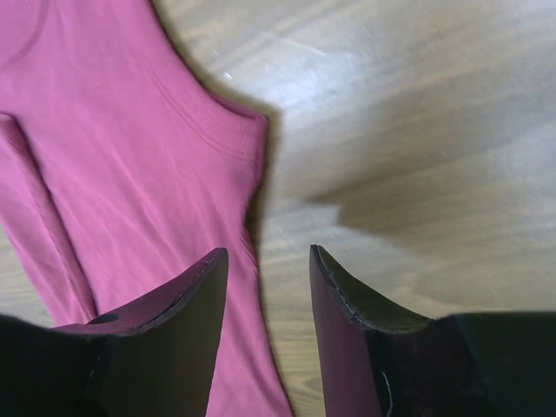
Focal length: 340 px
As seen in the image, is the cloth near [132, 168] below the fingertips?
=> No.
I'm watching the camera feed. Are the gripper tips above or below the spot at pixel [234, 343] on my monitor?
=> Above.
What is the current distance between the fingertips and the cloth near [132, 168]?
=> 11.1 centimeters.
